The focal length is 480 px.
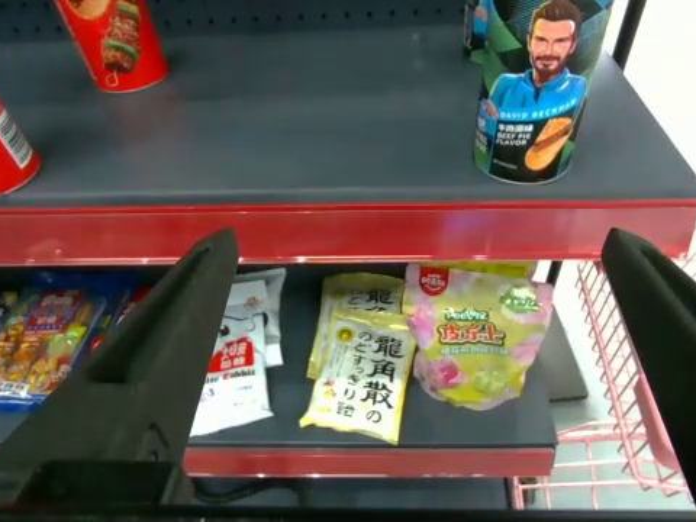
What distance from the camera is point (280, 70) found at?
1.506 ft

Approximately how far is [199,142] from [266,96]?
3.39 inches

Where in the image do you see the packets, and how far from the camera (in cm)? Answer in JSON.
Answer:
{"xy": [370, 355], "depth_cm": 71.0}

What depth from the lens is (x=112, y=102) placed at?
0.434 m

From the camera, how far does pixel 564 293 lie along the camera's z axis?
45.09 inches

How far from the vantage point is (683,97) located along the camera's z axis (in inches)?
73.73

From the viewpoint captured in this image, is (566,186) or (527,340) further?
(527,340)

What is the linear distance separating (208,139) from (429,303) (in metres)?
0.336

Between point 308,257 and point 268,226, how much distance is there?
32 mm

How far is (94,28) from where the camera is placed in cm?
40.5

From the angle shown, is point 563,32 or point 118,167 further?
point 118,167

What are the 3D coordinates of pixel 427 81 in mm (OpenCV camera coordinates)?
(71, -160, 421)

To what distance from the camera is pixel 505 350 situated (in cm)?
60.1

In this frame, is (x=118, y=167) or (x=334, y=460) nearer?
(x=118, y=167)

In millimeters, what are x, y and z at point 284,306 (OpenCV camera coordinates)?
(-105, 77, 813)

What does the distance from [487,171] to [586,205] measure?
6.7 cm

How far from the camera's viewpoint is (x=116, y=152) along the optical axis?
0.369 metres

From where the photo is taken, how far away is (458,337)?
60.4 centimetres
